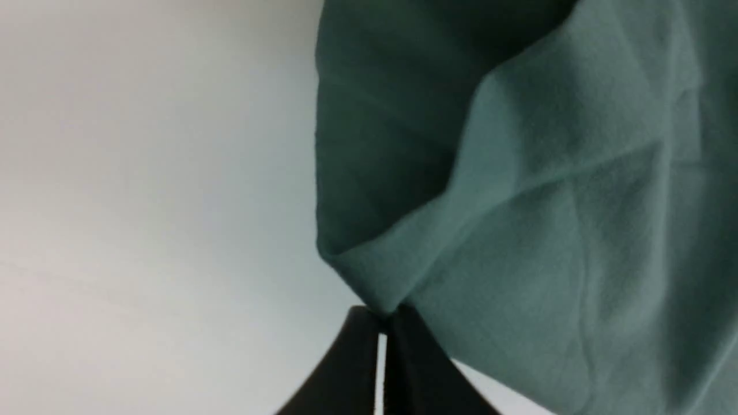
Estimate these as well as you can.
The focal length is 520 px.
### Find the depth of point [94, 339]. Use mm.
About 220 mm from the camera.

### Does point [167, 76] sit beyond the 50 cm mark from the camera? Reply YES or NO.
NO

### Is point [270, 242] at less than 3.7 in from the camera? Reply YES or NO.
NO

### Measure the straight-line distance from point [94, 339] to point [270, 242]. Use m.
Roughly 0.085 m in a straight line.

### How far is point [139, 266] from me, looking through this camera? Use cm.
About 21.3 cm from the camera.

